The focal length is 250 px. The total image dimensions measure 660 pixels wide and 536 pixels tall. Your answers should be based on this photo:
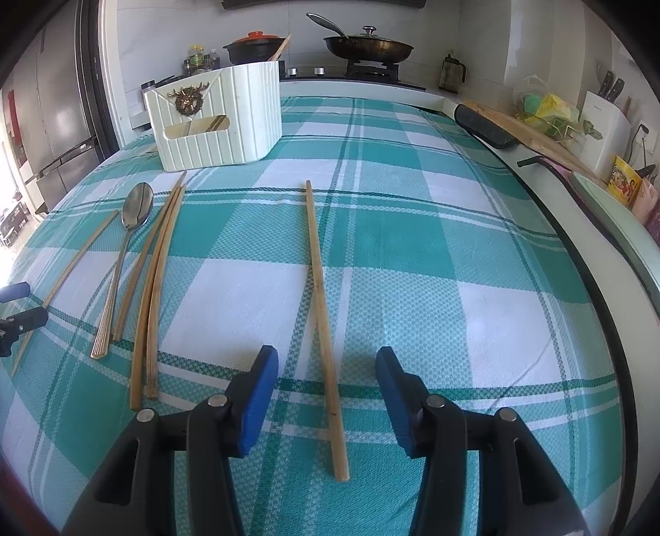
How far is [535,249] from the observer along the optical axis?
0.604ft

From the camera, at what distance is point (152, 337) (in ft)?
0.401

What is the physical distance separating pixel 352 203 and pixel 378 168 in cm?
8.7

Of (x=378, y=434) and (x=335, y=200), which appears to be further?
(x=335, y=200)

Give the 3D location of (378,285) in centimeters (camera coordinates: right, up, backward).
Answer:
(3.3, 0.0, -15.4)

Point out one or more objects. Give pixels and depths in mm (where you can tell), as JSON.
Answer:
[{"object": "single wooden chopstick", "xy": [320, 280], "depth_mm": 155}, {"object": "red-lidded pot", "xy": [254, 43]}, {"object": "dark fridge", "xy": [50, 116]}, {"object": "lidded pan", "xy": [367, 45]}, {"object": "knife block", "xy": [606, 120]}, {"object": "cutting board", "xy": [524, 128]}]

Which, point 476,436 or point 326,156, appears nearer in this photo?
point 476,436

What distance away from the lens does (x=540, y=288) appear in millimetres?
153

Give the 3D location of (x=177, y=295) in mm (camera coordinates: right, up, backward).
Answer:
(-98, -6, -148)

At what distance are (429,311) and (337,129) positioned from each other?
0.346 m

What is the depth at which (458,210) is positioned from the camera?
21.2 cm

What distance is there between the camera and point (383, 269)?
0.163 metres

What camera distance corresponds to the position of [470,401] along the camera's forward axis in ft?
0.348

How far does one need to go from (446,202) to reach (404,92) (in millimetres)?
535

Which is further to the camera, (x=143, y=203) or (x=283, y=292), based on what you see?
(x=143, y=203)

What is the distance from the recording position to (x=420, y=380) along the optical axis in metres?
0.087

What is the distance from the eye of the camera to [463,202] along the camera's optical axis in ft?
0.732

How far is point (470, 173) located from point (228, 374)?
13.71 inches
